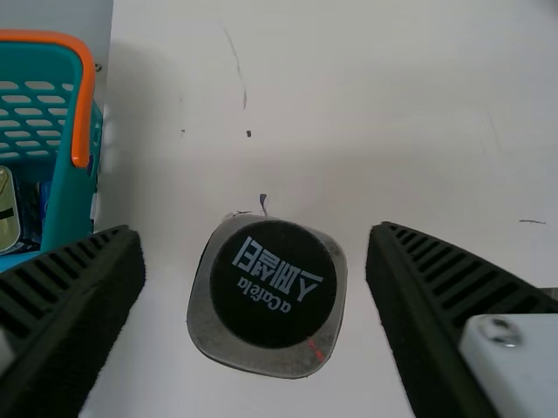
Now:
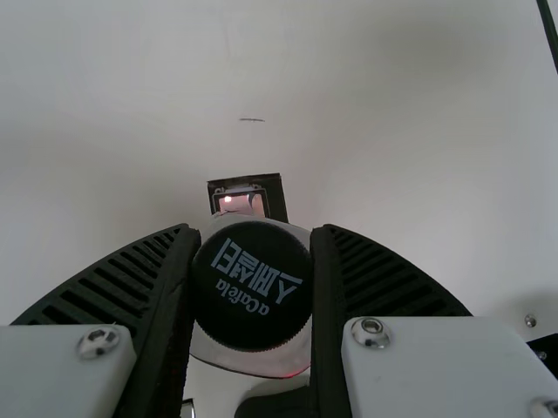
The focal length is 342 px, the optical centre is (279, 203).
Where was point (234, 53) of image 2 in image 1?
[502, 146]
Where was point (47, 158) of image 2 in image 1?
hidden
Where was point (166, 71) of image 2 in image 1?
[436, 164]
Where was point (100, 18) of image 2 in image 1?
[368, 110]
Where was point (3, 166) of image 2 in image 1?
hidden
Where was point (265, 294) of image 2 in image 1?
moved
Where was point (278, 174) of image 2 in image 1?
out of view
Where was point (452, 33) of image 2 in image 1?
out of view
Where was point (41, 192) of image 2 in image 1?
hidden
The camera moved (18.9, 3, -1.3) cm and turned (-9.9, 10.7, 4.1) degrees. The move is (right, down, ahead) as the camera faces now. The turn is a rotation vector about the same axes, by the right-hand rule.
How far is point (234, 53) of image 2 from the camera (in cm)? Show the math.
In image 1: (502, 146)
Lens distortion: small
Corrected for the turn = (502, 146) rotated by (9.9, -10.7, -4.1) degrees = (421, 78)
Parallax in x = 421 - 234 = 187 px
Pixels from centre = 421 - 279 = 142 px
Depth = (focal length × move right - pixels from centre × move ahead) / parallax = (342 × 18.9 - 142 × (-1.3)) / 187 = (6463.8 - (-184.6)) / 187 = 6648.4 / 187 = 35.6 cm
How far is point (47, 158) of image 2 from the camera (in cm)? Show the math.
In image 1: hidden, so can't triangulate
Depth ≈ 29.5 cm
